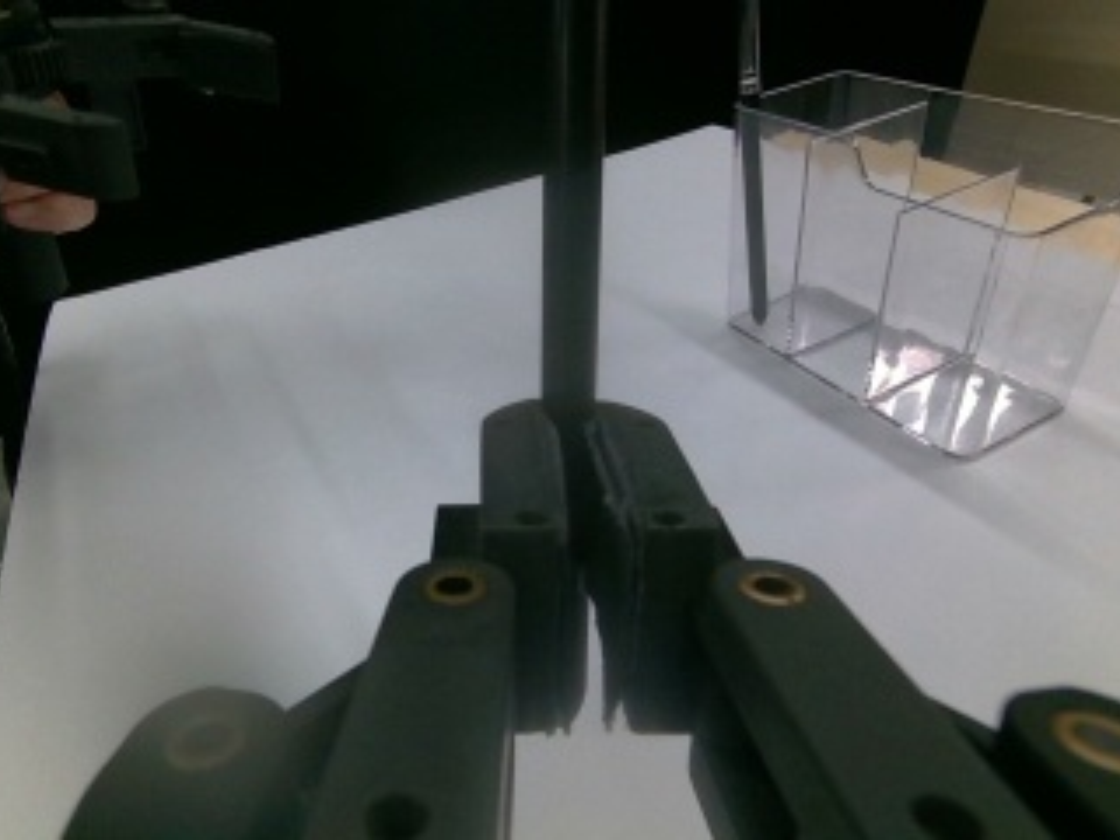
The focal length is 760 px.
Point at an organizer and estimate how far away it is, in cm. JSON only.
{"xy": [960, 278], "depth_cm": 23.5}
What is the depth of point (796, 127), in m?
0.272
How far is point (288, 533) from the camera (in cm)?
28.0
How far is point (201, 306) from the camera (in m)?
0.452
